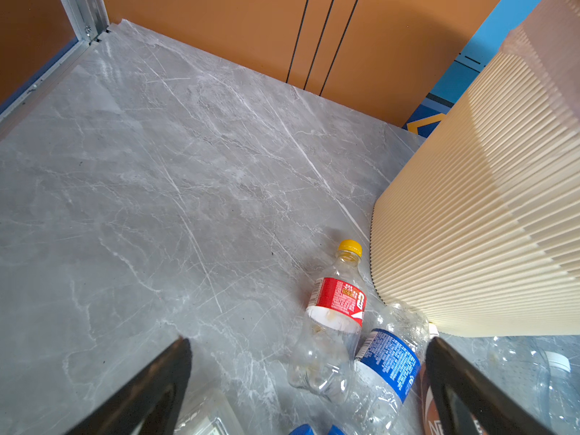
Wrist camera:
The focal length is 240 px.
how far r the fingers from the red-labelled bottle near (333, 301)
16.2 cm
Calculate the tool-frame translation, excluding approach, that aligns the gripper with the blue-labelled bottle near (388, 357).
right by 8.2 cm / down by 14.7 cm
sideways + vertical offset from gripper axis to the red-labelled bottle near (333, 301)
right by 2.7 cm / down by 10.1 cm
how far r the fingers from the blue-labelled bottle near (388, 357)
19.5 cm
